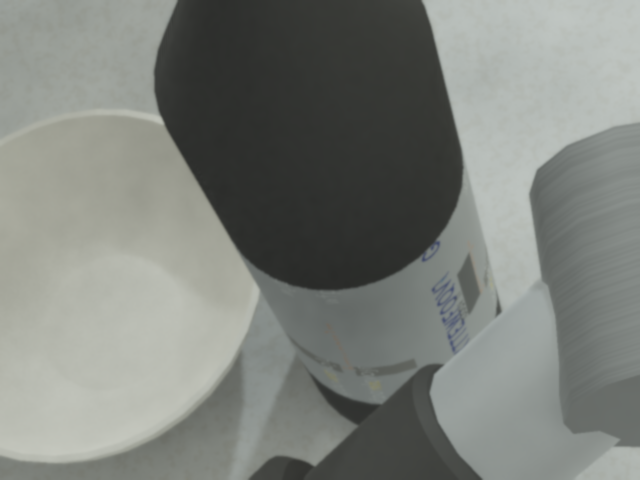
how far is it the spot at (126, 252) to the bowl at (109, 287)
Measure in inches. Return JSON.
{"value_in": 0.7}
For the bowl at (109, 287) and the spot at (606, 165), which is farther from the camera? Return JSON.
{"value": "bowl at (109, 287)"}
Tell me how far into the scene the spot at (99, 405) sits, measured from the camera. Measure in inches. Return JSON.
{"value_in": 27.3}
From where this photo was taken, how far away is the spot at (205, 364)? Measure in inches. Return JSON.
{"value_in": 26.9}
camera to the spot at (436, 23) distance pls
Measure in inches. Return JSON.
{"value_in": 29.5}
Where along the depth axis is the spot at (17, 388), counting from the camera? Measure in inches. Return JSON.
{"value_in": 27.5}
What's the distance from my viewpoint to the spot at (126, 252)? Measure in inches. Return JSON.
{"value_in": 28.6}
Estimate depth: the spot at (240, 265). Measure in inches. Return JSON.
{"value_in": 27.0}
